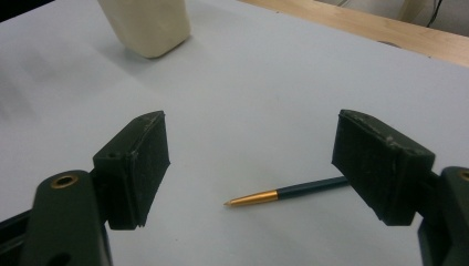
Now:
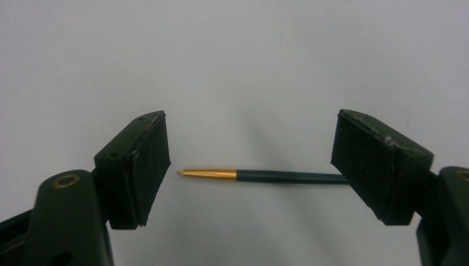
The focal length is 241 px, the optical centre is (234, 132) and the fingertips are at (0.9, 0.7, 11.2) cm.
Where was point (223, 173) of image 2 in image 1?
[265, 194]
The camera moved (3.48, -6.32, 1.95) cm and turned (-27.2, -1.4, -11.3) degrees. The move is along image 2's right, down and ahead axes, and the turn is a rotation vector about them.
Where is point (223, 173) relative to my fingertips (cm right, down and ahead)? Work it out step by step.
In image 1: (265, 194)
Lens distortion: small
With the camera's turn undone = (265, 194) rotated by (27.2, 1.4, 11.3) degrees = (269, 84)
Shift in y = 84 − 173 = -89 px
Pixels from centre = 84 − 132 = -48 px
Depth = (focal length × move down − pixels from centre × move ahead) / shift = (241 × (-6.32) − (-48) × 1.95) / (-89) = (-1523.12 − (-93.6)) / (-89) = -1429.52 / (-89) = 16.1 cm
Right of the camera = (x − centre x) × depth / focal length = (223 − 234) × 16.1 / 241 = -0.7 cm
Down from the camera = (y − centre y) × depth / focal length = (173 − 132) × 16.1 / 241 = 2.7 cm
From the fingertips = (right, down, depth) − fingertips = (-0.7, 2.7, 16.1) − (0.9, 0.7, 11.2) = (-1.6, 2.0, 4.9) cm
If I closed now, would that point be between the fingertips? no
